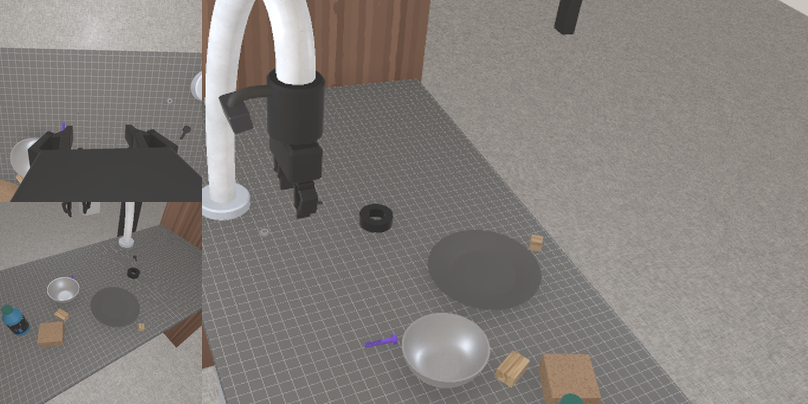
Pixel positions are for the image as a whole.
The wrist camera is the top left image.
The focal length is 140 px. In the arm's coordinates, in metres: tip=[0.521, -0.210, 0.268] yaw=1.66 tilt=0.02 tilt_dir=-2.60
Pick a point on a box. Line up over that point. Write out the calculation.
Box: pixel (3, 191)
Where the gripper would land: (94, 95)
Error right in the image ≈ -0.277 m
Error up in the image ≈ -0.284 m
Image right, in the arm's axes = (cos(yaw), sin(yaw)) = (cos(1.66), sin(1.66)) = (-0.089, 0.996)
Image up, in the arm's axes = (-sin(yaw), cos(yaw)) = (-0.996, -0.089)
Move = error right × image right + error up × image up = -0.277 × (-0.089, 0.996) + (-0.284) × (-0.996, -0.089) = (0.308, -0.251) m
New position = tip + move = (0.521, -0.210) + (0.308, -0.251) = (0.829, -0.461) m
Distance to move = √(0.308² + (-0.251)²) = 0.397 m
Already lined up (within 0.02 m)? 0.397 ≥ 0.02, so no
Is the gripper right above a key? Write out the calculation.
Key: pixel (185, 131)
Where the gripper would land: (94, 95)
Error right in the image ≈ 0.274 m
Error up in the image ≈ -0.114 m
Image right, in the arm's axes = (cos(yaw), sin(yaw)) = (cos(1.66), sin(1.66)) = (-0.089, 0.996)
Image up, in the arm's axes = (-sin(yaw), cos(yaw)) = (-0.996, -0.089)
Move = error right × image right + error up × image up = 0.274 × (-0.089, 0.996) + (-0.114) × (-0.996, -0.089) = (0.089, 0.283) m
New position = tip + move = (0.521, -0.210) + (0.089, 0.283) = (0.610, 0.073) m
Distance to move = √(0.089² + 0.283²) = 0.297 m
Lined up (within 0.02 m)? 0.297 ≥ 0.02, so no
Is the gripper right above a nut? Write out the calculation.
Nut: pixel (170, 100)
Where the gripper would land: (94, 95)
Error right in the image ≈ 0.219 m
Error up in the image ≈ -0.018 m
Image right, in the arm's axes = (cos(yaw), sin(yaw)) = (cos(1.66), sin(1.66)) = (-0.089, 0.996)
Image up, in the arm's axes = (-sin(yaw), cos(yaw)) = (-0.996, -0.089)
Move = error right × image right + error up × image up = 0.219 × (-0.089, 0.996) + (-0.018) × (-0.996, -0.089) = (-0.002, 0.220) m
New position = tip + move = (0.521, -0.210) + (-0.002, 0.220) = (0.519, 0.010) m
Distance to move = √((-0.002)² + 0.220²) = 0.220 m
Lined up (within 0.02 m)? 0.220 ≥ 0.02, so no
